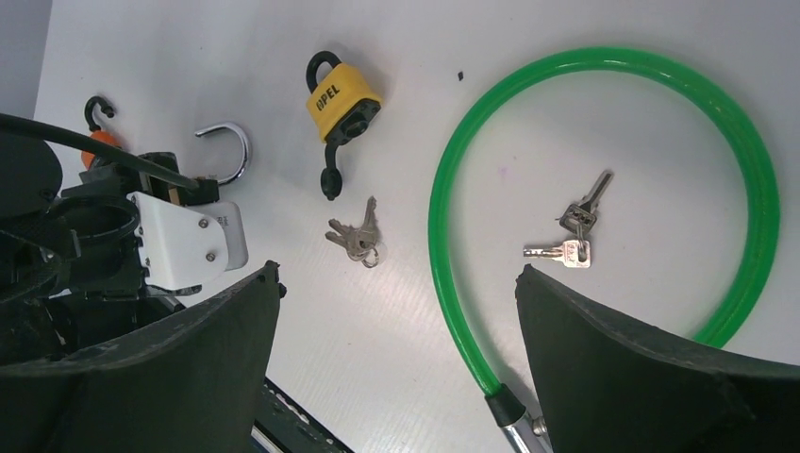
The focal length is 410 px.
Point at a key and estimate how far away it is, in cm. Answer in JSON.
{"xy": [565, 254], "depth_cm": 25.1}
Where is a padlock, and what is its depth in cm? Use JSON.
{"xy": [342, 104], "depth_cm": 27.5}
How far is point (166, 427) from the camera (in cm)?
7.5
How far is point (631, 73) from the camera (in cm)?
22.9
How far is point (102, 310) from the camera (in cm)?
38.7
